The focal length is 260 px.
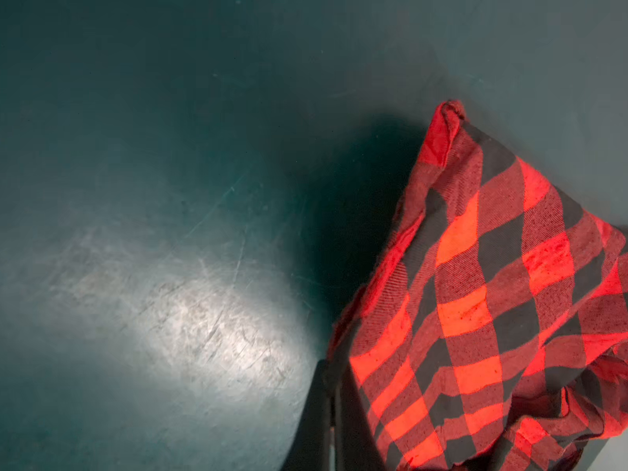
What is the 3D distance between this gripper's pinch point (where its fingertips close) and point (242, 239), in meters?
0.085

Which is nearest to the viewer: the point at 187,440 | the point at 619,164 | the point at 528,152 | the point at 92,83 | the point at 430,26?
the point at 92,83

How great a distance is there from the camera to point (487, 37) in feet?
0.529

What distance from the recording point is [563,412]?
0.262 m

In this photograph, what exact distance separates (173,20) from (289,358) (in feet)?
0.600

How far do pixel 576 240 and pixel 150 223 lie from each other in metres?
0.284

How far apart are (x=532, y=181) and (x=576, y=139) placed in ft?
0.411

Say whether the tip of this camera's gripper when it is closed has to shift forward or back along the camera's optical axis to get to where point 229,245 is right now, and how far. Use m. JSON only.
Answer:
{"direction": "forward", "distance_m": 0.053}

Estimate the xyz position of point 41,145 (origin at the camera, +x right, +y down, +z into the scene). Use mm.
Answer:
(-108, -34, 112)

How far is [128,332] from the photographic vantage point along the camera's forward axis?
14.5cm

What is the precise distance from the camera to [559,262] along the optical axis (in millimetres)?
191

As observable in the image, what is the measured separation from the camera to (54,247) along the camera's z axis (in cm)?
12.4

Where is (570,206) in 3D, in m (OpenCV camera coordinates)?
(0.185, -0.020, 0.177)

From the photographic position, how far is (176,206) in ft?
0.439

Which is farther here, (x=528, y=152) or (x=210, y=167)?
(x=528, y=152)

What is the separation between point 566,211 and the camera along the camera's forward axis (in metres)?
0.177

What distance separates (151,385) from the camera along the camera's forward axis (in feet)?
0.516

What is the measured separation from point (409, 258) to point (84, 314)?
0.516 ft

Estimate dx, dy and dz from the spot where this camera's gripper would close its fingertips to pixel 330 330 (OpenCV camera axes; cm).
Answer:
(0.7, 1.3, 9.3)

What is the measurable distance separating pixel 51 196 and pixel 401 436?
24.6 cm

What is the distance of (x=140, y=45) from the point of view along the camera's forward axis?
0.112 meters

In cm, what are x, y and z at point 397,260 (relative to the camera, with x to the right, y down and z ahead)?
(3.8, 1.0, 11.6)

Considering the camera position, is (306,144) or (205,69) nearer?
(205,69)

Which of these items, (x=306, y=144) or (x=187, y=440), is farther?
(x=187, y=440)

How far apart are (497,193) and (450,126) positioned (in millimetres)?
59

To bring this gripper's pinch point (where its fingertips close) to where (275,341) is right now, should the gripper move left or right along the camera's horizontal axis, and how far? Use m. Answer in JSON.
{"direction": "left", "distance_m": 0.030}

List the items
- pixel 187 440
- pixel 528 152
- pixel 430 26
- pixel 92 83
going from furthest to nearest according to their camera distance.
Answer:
1. pixel 528 152
2. pixel 187 440
3. pixel 430 26
4. pixel 92 83
